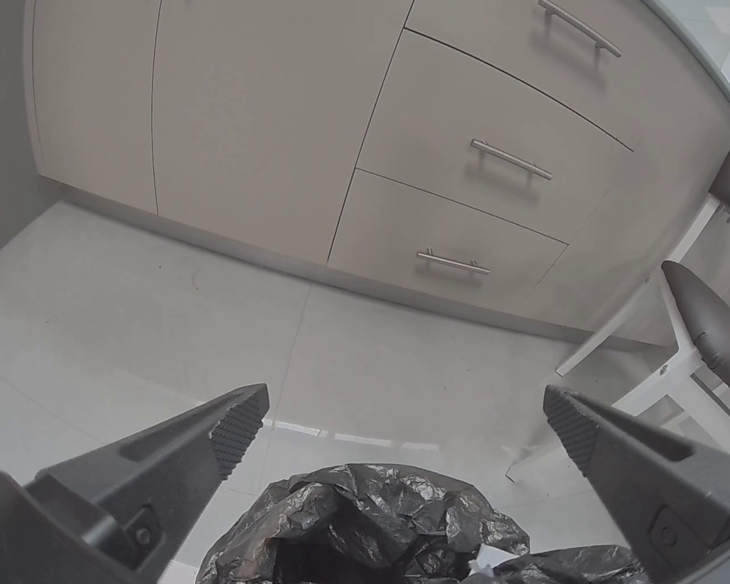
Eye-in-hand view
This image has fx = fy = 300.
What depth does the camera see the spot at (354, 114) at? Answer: Approximately 38.9 cm
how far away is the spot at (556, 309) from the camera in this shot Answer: Approximately 65.5 cm
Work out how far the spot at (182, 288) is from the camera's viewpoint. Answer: Approximately 59.2 cm
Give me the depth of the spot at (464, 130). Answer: Approximately 38.7 cm
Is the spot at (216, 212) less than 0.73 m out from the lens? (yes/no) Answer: Yes
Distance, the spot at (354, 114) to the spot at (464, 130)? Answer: Approximately 16.8 cm
